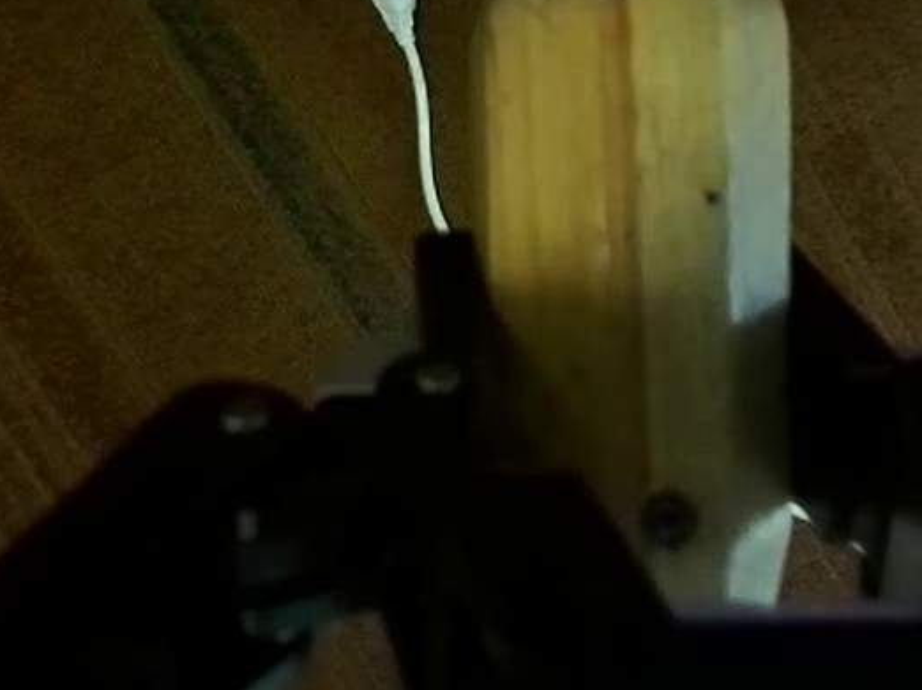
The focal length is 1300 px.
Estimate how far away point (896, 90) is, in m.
1.088
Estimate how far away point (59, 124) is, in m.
0.975
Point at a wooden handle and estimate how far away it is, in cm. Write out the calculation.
Pixel: (629, 50)
Edge pixels: (492, 288), (789, 279)
Apparent size = √((789 - 492)² + (288 - 279)²) = 297 px
Real size ≈ 3.3 cm
Depth = focal length × real size / apparent size = 1300 × 3.3 / 297 = 14.4 cm
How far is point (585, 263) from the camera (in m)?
0.142
